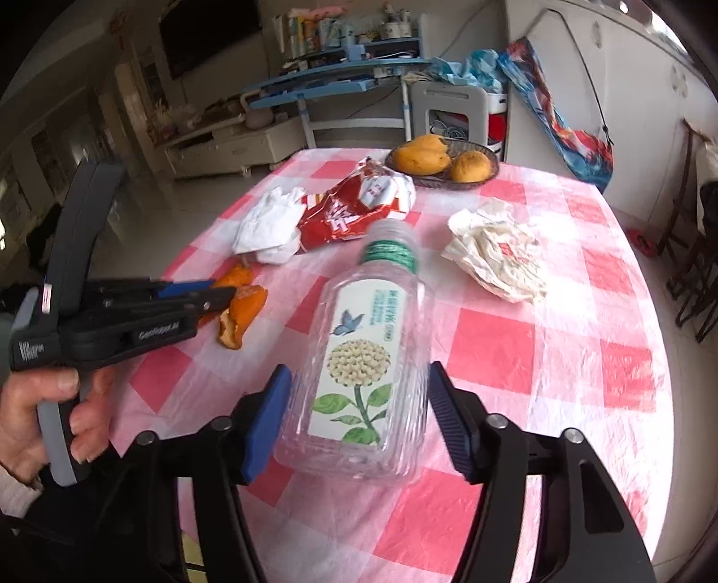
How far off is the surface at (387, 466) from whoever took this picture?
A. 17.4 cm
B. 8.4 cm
B. 8.4 cm
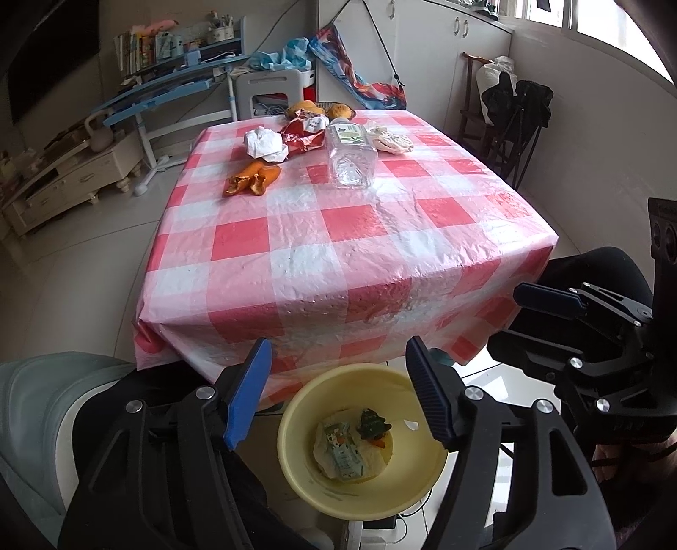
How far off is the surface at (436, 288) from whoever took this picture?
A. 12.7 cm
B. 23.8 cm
B. 23.8 cm
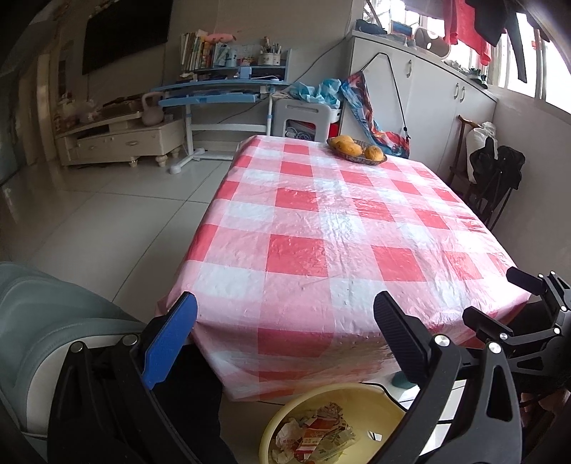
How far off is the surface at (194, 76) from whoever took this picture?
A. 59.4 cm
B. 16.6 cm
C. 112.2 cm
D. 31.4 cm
C. 112.2 cm
